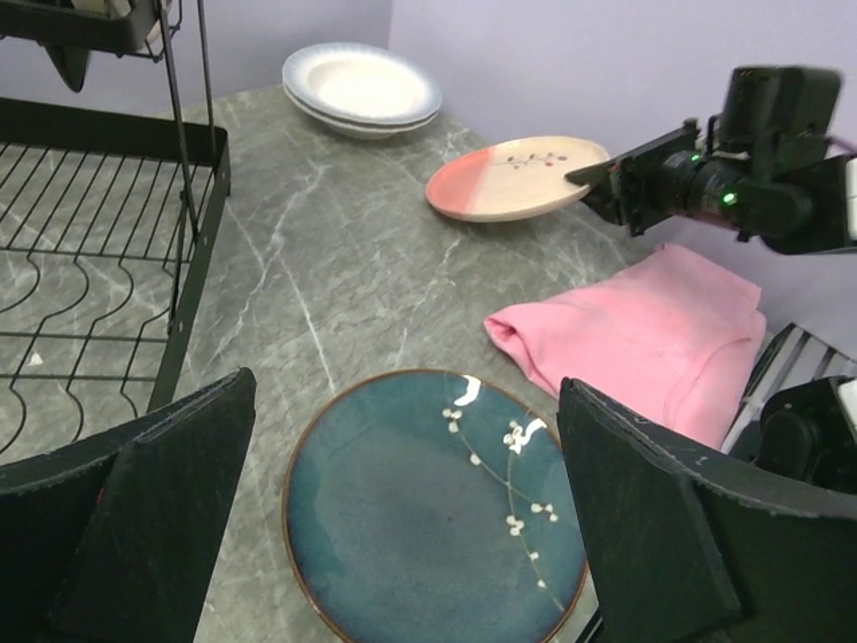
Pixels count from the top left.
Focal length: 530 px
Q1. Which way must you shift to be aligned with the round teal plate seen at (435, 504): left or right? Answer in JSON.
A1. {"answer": "right"}

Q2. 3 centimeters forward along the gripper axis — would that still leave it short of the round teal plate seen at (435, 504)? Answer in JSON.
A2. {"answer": true}

